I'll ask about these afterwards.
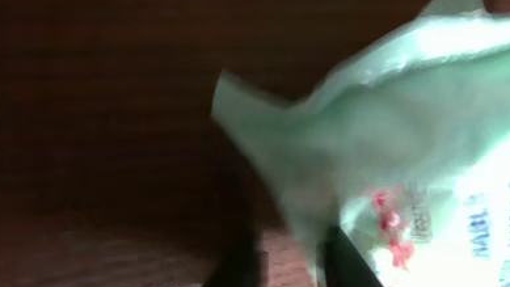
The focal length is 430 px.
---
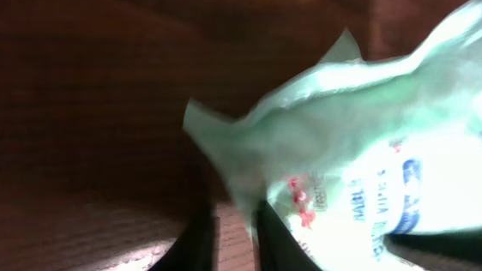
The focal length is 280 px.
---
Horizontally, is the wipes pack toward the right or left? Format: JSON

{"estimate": "right"}

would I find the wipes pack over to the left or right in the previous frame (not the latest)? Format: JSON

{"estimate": "right"}

